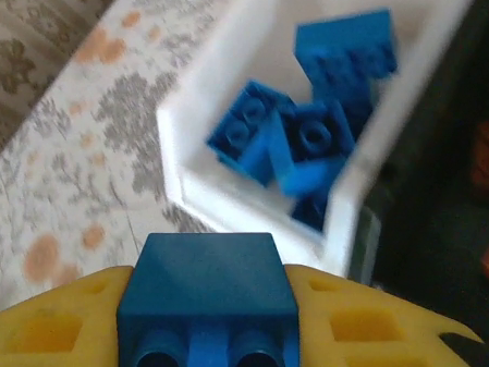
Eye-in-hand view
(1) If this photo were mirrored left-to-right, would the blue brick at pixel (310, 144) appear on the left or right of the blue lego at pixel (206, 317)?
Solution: Left.
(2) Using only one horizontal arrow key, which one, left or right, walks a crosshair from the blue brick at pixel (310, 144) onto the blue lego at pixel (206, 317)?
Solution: Left.
